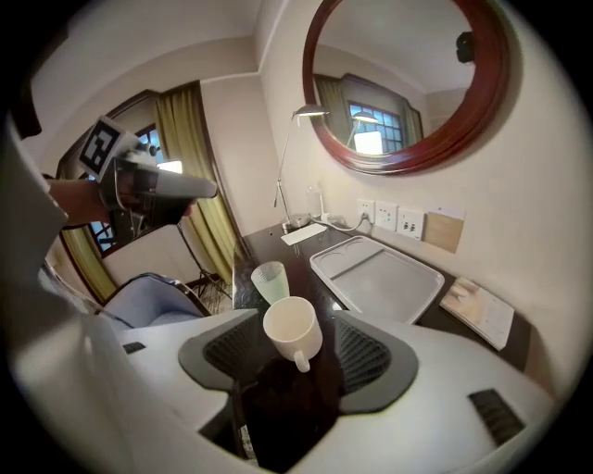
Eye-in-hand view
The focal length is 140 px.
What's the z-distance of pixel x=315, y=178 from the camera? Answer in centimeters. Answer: ~80.7 cm
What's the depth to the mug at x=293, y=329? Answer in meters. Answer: ~0.234 m
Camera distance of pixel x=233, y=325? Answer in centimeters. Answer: ~7.6 cm
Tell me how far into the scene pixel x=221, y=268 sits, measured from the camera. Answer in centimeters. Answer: ~146.6 cm
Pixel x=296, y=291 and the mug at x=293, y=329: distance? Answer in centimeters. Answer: ~13.1 cm
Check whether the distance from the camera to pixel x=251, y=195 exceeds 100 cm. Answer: yes
